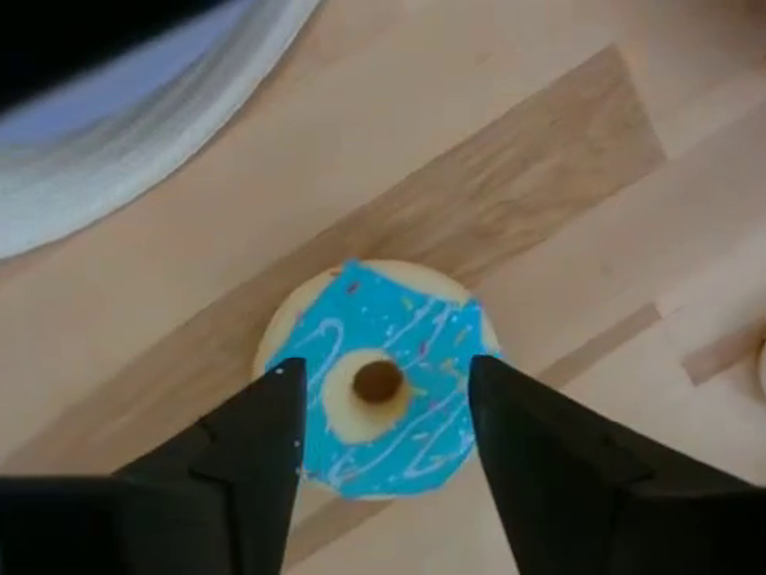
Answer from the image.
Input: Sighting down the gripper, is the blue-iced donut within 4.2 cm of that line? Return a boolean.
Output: true
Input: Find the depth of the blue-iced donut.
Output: approx. 17.2 cm
